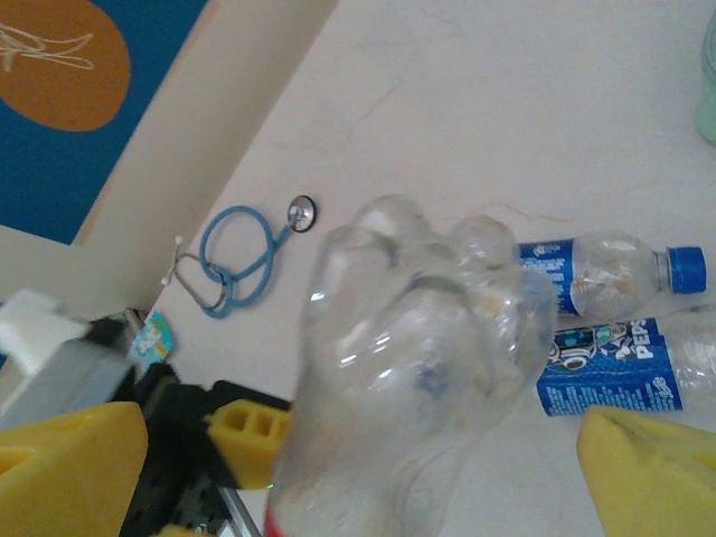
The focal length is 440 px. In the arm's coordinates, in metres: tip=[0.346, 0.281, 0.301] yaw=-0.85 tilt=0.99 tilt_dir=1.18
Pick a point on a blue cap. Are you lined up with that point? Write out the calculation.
Blue cap: pixel (687, 260)
Where the gripper would land, going straight down: (580, 438)
Gap right in the image ≈ 0.084 m
Gap up in the image ≈ 0.103 m
Image right, in the arm's axes = (cos(yaw), sin(yaw)) = (cos(-0.85), sin(-0.85)) = (0.660, -0.751)
Image up, in the arm's axes = (-sin(yaw), cos(yaw)) = (0.751, 0.660)
Move = gap right × image right + gap up × image up = 0.084 × (0.660, -0.751) + 0.103 × (0.751, 0.660) = (0.133, 0.005) m
Target = tip + move = (0.346, 0.281) + (0.133, 0.005) = (0.479, 0.286) m
Length of the move = √(0.133² + 0.005²) = 0.133 m
Lined up (within 0.02 m)? 0.133 ≥ 0.02, so no
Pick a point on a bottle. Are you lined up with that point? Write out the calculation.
Bottle: pixel (608, 274)
Where the gripper would land, going straight down: (580, 438)
Gap right in the image ≈ 0.041 m
Gap up in the image ≈ 0.098 m
Image right, in the arm's axes = (cos(yaw), sin(yaw)) = (cos(-0.85), sin(-0.85)) = (0.660, -0.751)
Image up, in the arm's axes = (-sin(yaw), cos(yaw)) = (0.751, 0.660)
Move = gap right × image right + gap up × image up = 0.041 × (0.660, -0.751) + 0.098 × (0.751, 0.660) = (0.101, 0.034) m
Target = tip + move = (0.346, 0.281) + (0.101, 0.034) = (0.447, 0.315) m
Length of the move = √(0.101² + 0.034²) = 0.107 m
Lined up (within 0.02 m)? 0.107 ≥ 0.02, so no
